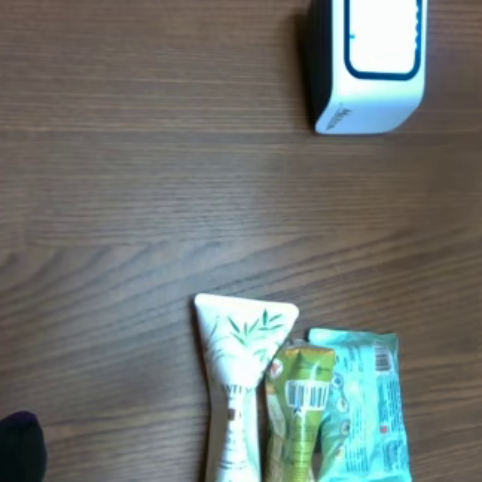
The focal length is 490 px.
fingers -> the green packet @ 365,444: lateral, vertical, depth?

59 mm to the right; 212 mm down; 204 mm forward

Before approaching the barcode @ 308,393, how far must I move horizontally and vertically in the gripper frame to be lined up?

14 mm to the right; 158 mm down

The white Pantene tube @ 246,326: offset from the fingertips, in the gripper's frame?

32 mm to the left; 127 mm down; 238 mm forward

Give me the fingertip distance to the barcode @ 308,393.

about 254 mm

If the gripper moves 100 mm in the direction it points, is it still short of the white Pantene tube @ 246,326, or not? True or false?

true

